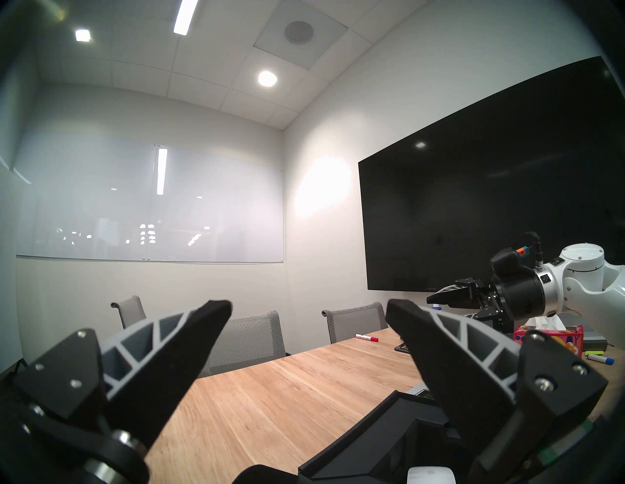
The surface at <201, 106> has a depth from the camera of 2.58 m.
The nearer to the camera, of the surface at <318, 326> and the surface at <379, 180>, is the surface at <379, 180>.
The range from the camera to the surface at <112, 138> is 2.03 m.
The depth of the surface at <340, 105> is 2.18 m.
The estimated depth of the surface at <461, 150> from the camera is 1.15 m.
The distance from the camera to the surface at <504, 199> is 0.98 m.
